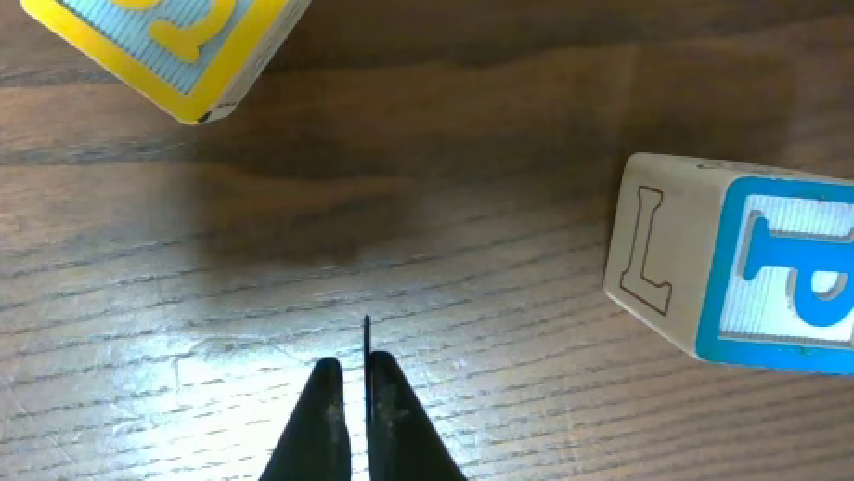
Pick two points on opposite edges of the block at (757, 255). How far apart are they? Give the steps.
Physical size ≈ 3.0 cm
Edges: (739, 364), (772, 168)
Size in the image = √((772 − 739)² + (364 − 168)²) = 199 px
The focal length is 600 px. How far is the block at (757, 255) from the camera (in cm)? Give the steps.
Distance from the camera = focal length × physical size ÷ size in the image = 600 × 3.0 ÷ 199 = 9.0 cm
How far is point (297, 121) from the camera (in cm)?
11.6
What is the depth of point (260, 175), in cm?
11.8
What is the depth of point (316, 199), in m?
0.119
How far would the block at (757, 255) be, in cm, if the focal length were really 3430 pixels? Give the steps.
Distance from the camera = focal length × physical size ÷ size in the image = 3430 × 3.0 ÷ 199 = 51.7 cm
